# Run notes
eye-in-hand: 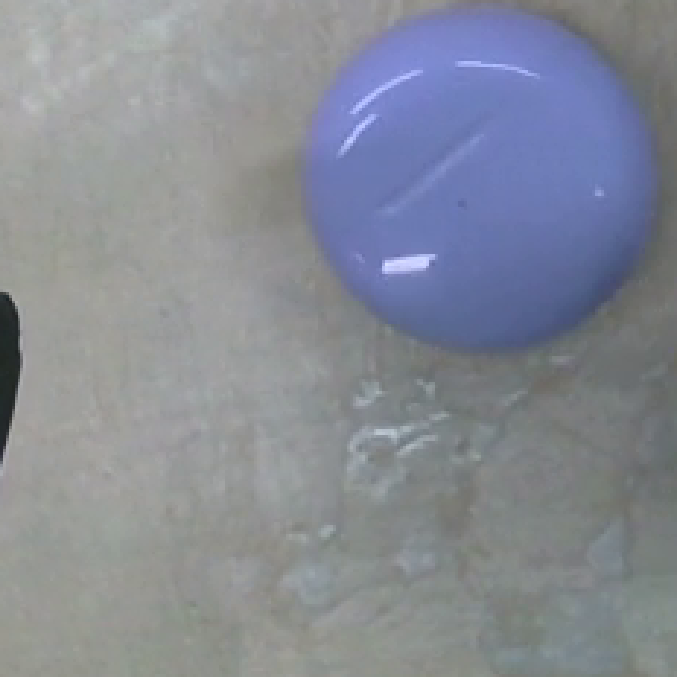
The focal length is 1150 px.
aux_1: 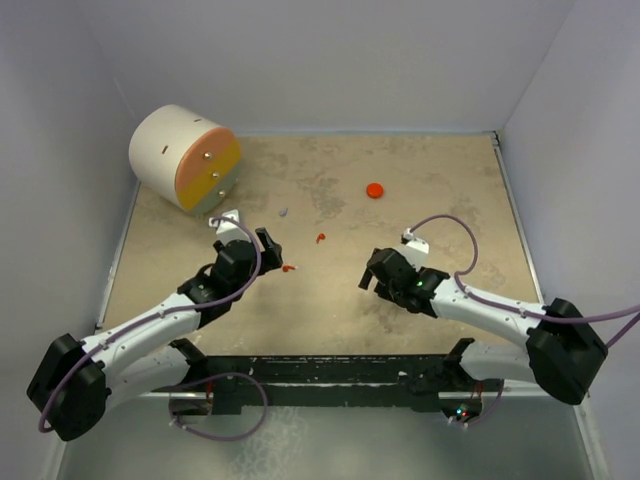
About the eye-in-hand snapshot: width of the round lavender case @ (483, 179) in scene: 4.7 cm.
